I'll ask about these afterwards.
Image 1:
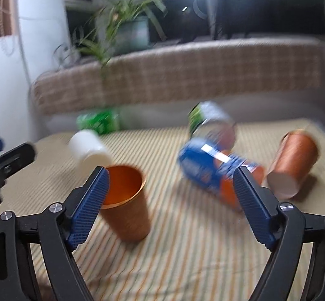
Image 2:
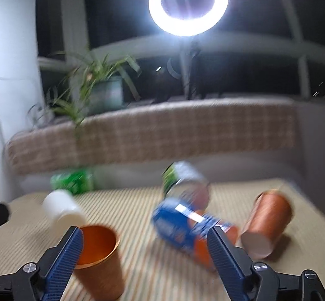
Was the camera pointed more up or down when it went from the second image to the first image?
Down
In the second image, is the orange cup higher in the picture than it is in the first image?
No
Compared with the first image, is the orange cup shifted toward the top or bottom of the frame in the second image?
Bottom
